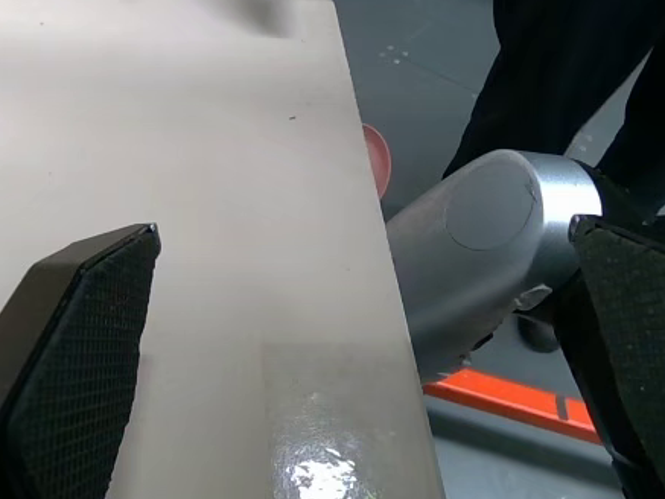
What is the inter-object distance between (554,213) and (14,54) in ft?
0.840

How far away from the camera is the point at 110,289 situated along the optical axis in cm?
8.1

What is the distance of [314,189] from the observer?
0.152 m

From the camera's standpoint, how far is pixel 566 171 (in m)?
0.336

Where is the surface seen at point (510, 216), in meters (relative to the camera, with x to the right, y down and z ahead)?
(0.093, -0.018, 0.318)

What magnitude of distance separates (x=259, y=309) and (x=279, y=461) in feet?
0.105

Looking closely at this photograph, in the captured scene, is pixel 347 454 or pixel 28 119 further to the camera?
pixel 28 119

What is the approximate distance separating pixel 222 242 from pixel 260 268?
0.037 ft

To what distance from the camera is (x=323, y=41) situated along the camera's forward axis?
0.193 meters

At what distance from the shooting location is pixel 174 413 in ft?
0.370

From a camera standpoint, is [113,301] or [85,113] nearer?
[113,301]

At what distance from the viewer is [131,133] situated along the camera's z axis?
15.8 cm

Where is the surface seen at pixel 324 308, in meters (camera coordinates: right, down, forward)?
(-0.002, 0.012, 0.131)

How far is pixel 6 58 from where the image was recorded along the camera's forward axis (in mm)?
172

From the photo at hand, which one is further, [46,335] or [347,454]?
[347,454]

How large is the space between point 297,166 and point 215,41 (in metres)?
0.061

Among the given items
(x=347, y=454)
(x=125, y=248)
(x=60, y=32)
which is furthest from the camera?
(x=60, y=32)

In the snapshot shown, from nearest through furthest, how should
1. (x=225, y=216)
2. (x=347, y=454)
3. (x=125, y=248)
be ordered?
(x=125, y=248) → (x=347, y=454) → (x=225, y=216)

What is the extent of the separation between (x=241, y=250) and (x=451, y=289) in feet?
0.712

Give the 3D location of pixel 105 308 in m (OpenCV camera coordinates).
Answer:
(-0.030, 0.008, 0.079)

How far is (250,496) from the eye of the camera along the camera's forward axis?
0.347 feet

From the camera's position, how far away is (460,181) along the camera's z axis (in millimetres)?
344

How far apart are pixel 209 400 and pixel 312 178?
0.211 feet
